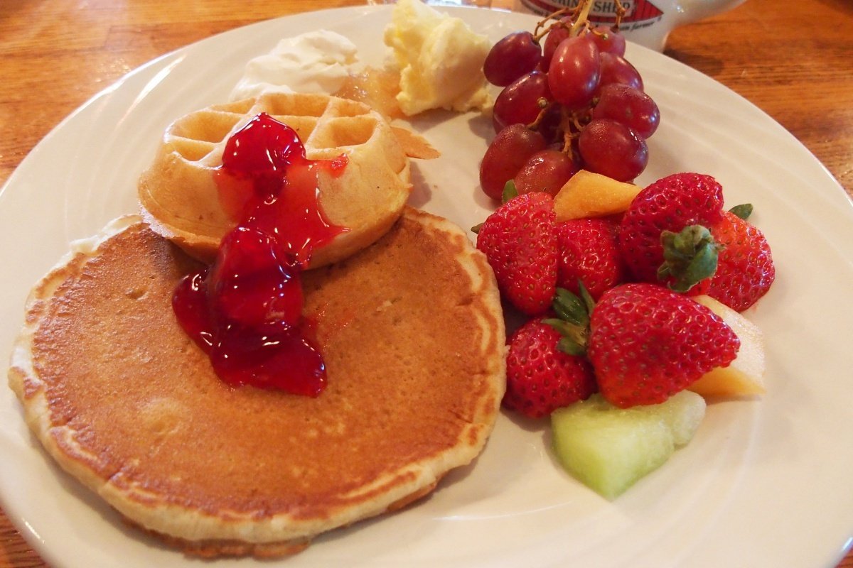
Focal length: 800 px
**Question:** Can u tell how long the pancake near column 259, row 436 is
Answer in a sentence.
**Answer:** Lengthwise, the pancake near column 259, row 436 comes in at around 126 millimetres.

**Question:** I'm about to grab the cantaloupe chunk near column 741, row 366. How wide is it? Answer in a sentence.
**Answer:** Edge to edge, the cantaloupe chunk near column 741, row 366 spans 24 millimetres.

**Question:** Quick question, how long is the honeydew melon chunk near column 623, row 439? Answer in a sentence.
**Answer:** The longest measurement of the honeydew melon chunk near column 623, row 439 is around 39 millimetres.

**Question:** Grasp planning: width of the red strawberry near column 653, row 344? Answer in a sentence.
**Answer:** The red strawberry near column 653, row 344 is roughly 29 millimetres across.

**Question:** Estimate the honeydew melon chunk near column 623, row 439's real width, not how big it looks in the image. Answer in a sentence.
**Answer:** The honeydew melon chunk near column 623, row 439 is roughly 24 millimetres across.

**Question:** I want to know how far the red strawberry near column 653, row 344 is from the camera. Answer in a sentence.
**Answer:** By my estimate, the red strawberry near column 653, row 344 is 199 millimetres from the camera.

